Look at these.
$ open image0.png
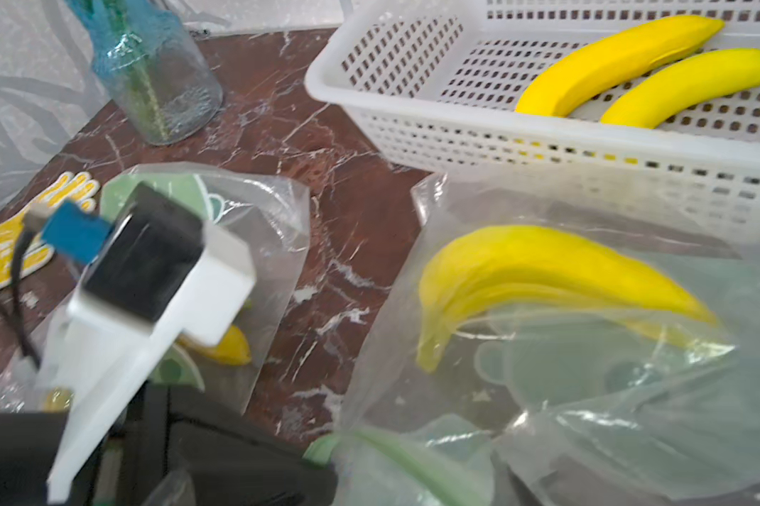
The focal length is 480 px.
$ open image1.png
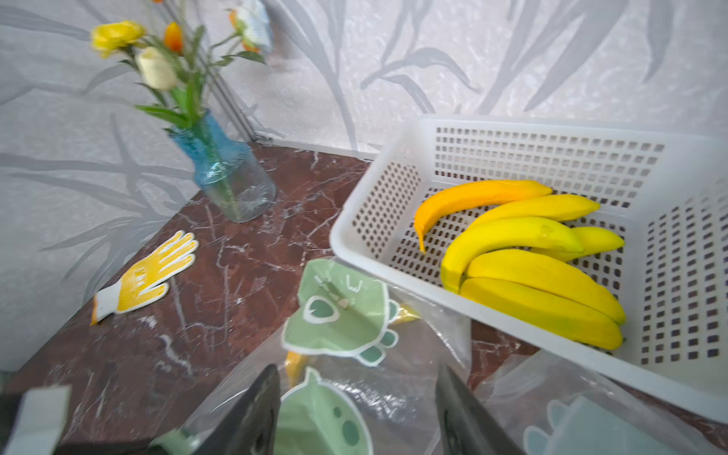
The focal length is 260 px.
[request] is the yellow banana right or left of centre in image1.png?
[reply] right
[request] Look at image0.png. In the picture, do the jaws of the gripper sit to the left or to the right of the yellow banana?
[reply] left
